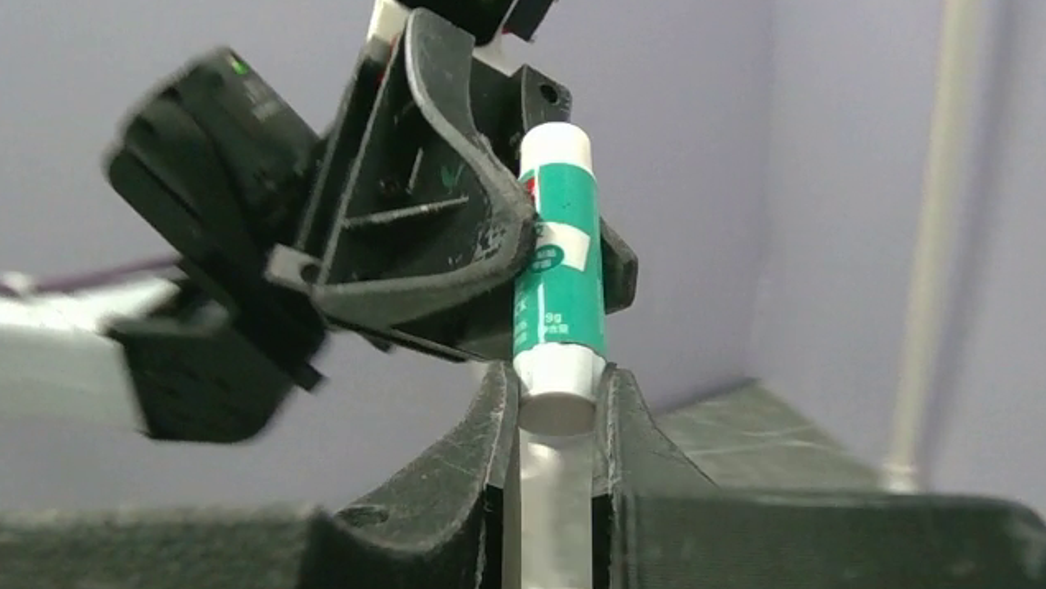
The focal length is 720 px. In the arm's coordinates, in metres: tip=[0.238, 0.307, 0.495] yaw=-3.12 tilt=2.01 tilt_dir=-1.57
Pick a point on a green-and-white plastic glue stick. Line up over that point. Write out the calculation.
Green-and-white plastic glue stick: pixel (561, 275)
Spot straight below the gripper: (572, 384)
Gap right in the picture: about -0.001 m
Gap up in the picture: about 0.010 m
Picture right, in the arm's axes = (cos(yaw), sin(yaw)) = (cos(-3.12), sin(-3.12)) = (-1.000, -0.022)
Picture up, in the arm's axes = (-sin(yaw), cos(yaw)) = (0.022, -1.000)
Move = gap right * picture right + gap up * picture up = -0.001 * (-1.000, -0.022) + 0.010 * (0.022, -1.000) = (0.001, -0.010) m
Target = tip + move = (0.238, 0.307) + (0.001, -0.010) = (0.239, 0.297) m
Distance to move = sqrt(0.001^2 + (-0.010)^2) = 0.010 m
Lined up before moving (within 0.02 m)? 0.010 < 0.02, so yes
